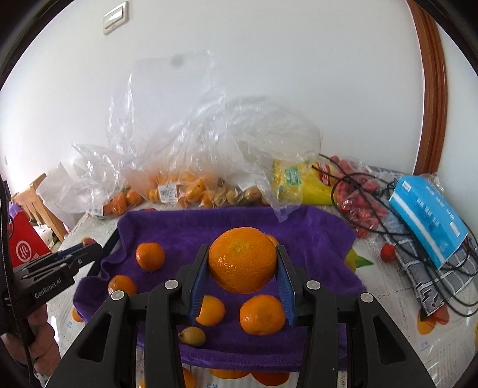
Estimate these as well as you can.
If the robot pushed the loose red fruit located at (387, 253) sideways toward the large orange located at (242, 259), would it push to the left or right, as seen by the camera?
left
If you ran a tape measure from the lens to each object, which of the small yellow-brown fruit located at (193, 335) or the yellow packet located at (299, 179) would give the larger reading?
the yellow packet
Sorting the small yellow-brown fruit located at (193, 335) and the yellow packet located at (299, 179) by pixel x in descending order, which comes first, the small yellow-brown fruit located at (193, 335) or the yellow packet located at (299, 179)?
the yellow packet
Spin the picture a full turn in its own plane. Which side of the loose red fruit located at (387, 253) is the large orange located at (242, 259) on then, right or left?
left
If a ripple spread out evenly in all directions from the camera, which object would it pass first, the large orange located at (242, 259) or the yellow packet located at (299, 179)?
the large orange
